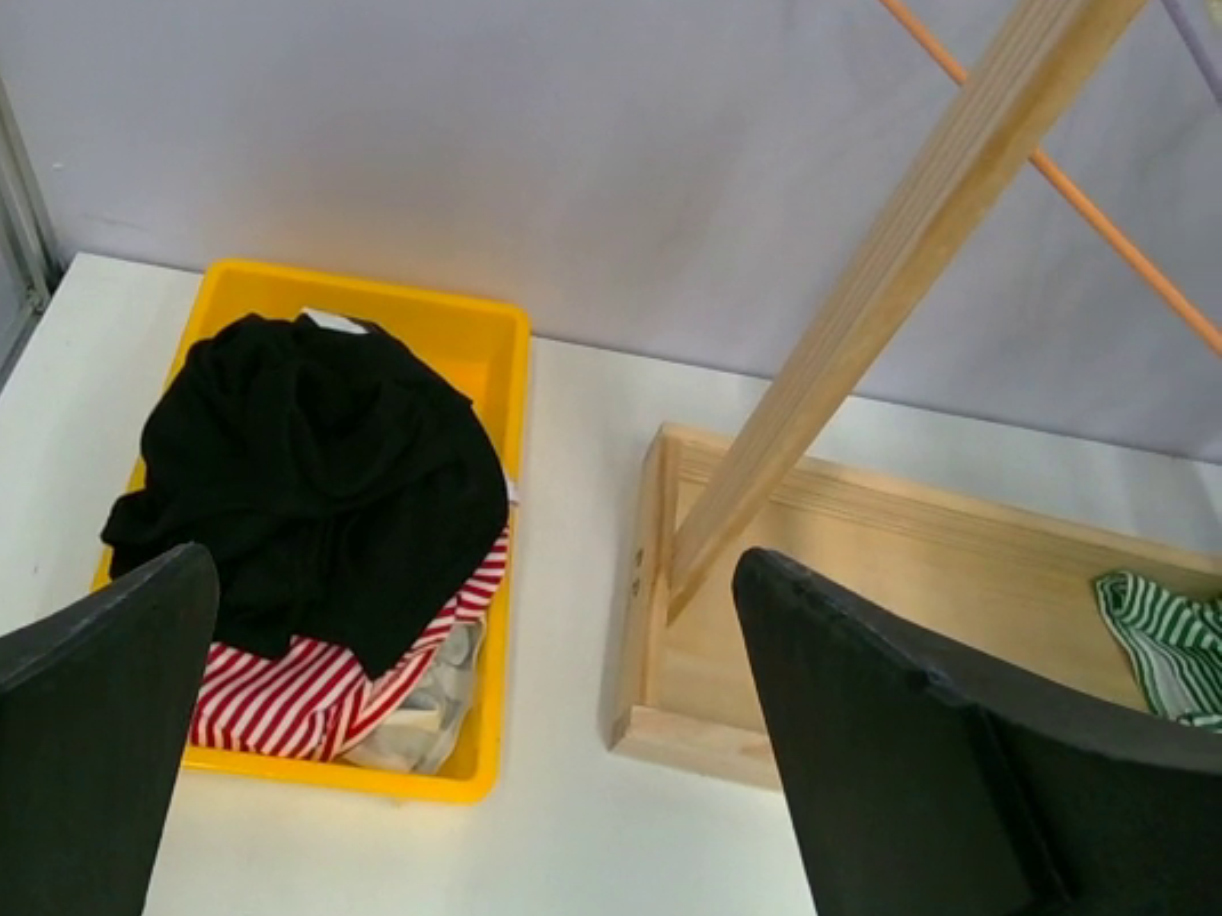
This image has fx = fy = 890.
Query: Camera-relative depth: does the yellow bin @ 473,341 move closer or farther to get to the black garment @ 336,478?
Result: Closer
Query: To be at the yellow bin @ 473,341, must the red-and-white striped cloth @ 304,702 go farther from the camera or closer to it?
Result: Farther
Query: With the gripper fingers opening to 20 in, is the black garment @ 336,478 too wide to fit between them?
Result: No
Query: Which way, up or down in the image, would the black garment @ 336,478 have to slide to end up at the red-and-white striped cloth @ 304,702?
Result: Down
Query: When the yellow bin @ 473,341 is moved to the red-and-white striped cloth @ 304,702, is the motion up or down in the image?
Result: Down
